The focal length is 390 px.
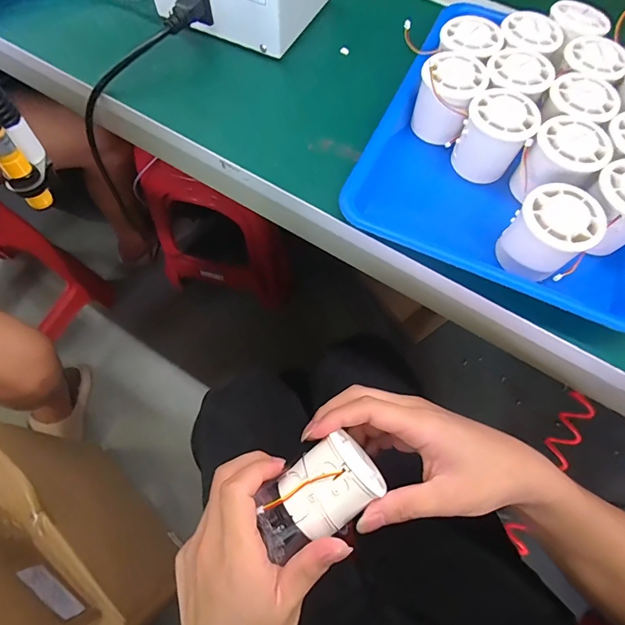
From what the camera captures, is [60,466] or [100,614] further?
[60,466]

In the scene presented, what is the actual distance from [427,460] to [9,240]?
864 millimetres

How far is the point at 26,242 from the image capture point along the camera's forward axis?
78.7 cm

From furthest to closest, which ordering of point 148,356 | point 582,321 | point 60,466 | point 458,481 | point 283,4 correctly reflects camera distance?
point 148,356
point 60,466
point 283,4
point 582,321
point 458,481

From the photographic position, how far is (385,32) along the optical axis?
43.8 centimetres

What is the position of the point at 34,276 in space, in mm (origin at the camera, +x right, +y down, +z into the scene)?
(-800, -103, 1122)

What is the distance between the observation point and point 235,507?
9.39 inches

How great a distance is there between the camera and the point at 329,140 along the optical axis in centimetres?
38.3

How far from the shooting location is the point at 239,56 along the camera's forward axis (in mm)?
424

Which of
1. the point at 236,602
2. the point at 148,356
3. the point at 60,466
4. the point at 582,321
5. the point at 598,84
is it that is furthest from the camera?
the point at 148,356

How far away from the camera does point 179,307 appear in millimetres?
1121

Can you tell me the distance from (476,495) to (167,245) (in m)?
0.895

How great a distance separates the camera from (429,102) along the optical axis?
14.07 inches

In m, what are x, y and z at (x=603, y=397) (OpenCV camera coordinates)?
(0.245, 0.071, 0.327)

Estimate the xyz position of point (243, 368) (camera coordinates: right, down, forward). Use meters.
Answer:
(-0.203, 0.164, 1.143)

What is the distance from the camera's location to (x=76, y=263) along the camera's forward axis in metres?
1.024

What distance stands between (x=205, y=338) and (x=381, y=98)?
0.895 metres

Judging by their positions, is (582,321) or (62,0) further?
(62,0)

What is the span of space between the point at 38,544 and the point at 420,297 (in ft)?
1.740

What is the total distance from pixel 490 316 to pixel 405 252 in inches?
3.52

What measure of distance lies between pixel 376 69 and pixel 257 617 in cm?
47.3

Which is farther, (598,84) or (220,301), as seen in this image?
(220,301)

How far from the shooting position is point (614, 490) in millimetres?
907
